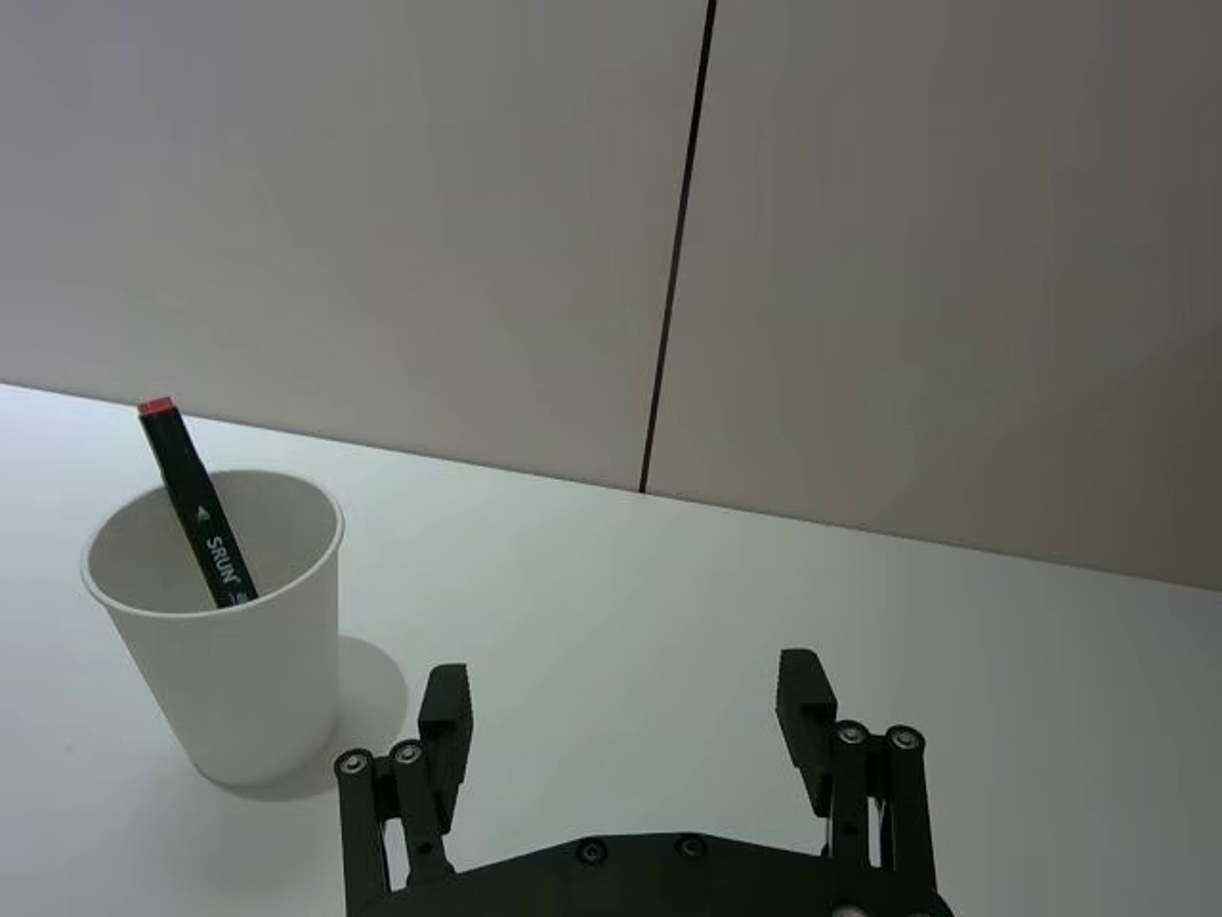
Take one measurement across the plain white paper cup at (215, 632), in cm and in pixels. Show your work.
Real size ~ 7.8 cm
Edge pixels: (144, 675), (337, 559)
Apparent size = sqrt((337 - 144)**2 + (675 - 559)**2) = 225 px
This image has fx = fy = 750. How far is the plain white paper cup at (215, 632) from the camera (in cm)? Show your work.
Depth = focal length * real size / apparent size = 750 * 7.8 / 225 = 26.0 cm
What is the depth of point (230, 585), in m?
0.305
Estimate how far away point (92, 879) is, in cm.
28.7
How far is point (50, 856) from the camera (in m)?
0.293
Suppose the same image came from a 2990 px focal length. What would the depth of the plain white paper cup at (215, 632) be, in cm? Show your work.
Depth = focal length * real size / apparent size = 2990 * 7.8 / 225 = 103.7 cm
